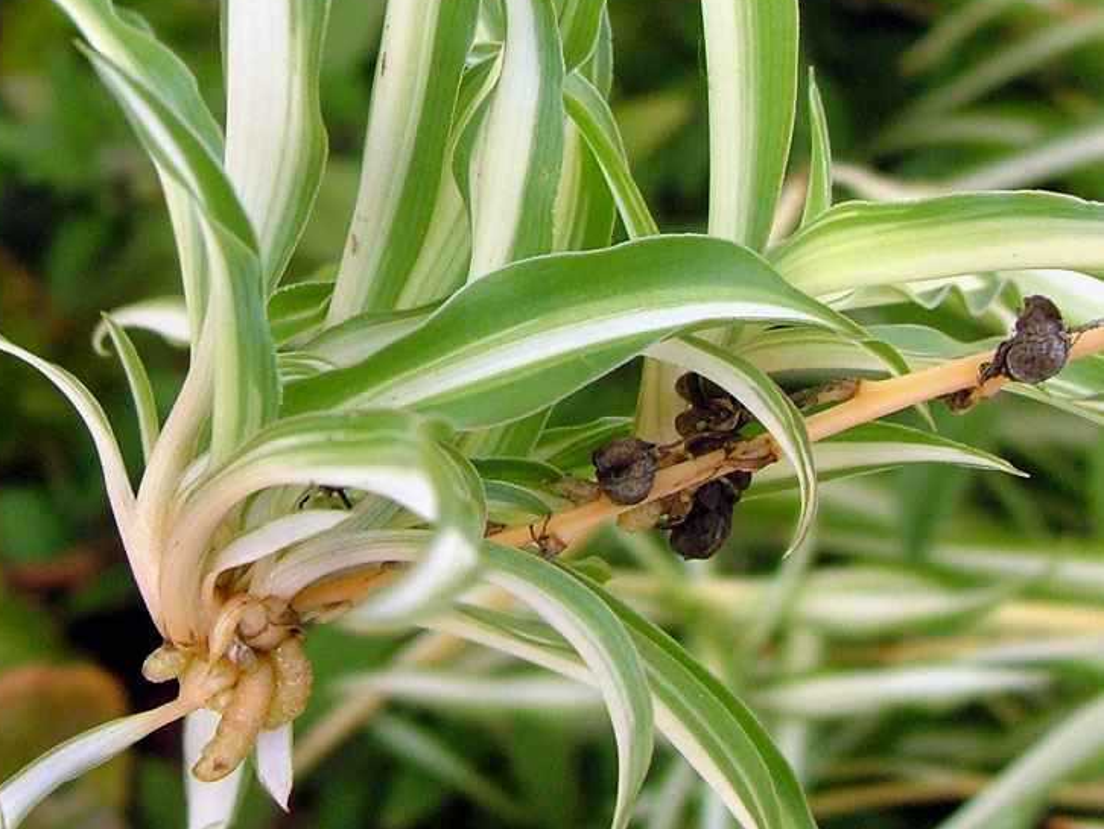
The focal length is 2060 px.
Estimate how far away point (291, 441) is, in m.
0.255
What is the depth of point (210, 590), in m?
0.286
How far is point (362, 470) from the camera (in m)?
0.241
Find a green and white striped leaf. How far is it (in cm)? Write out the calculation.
Position in the image: (558, 327)
Opposite edges: (285, 405), (777, 277)
Apparent span = sqrt((777 - 285)**2 + (405 - 277)**2) = 508 px
Real span ~ 6.5 cm
Distance = focal length * real span / apparent span = 2060 * 6.5 / 508 = 26.4 cm
